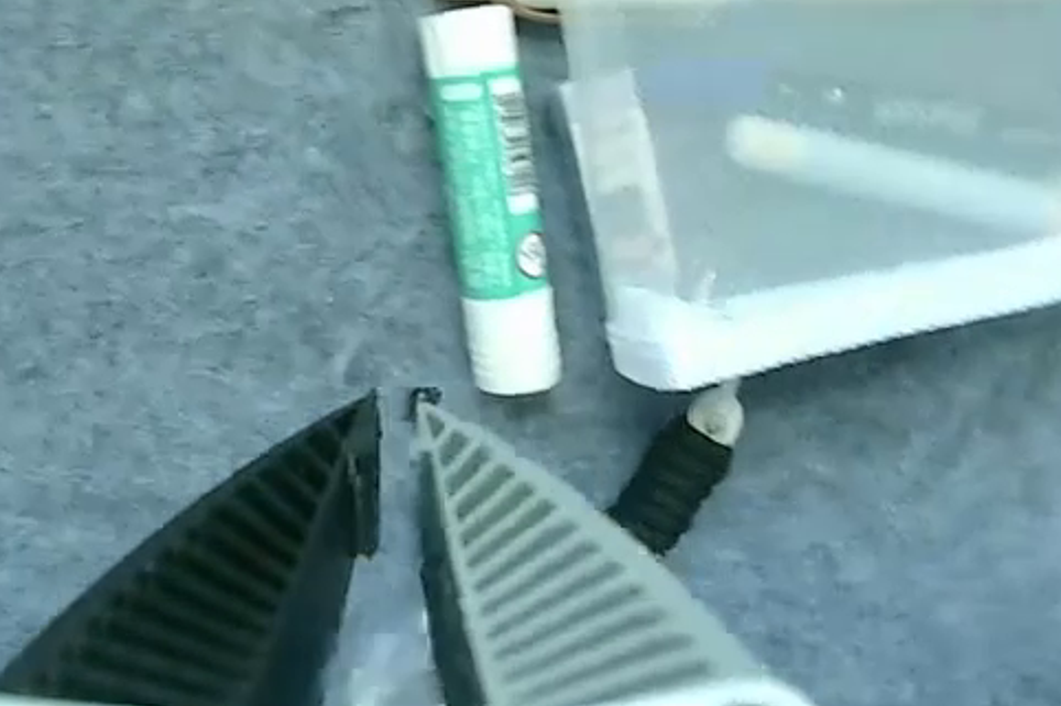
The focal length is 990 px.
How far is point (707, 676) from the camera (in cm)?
8.1
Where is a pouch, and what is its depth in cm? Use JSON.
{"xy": [850, 84], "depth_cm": 22.4}
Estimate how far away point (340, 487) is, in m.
0.118
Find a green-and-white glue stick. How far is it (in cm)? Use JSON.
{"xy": [491, 205], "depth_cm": 20.9}
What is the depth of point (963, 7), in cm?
22.1
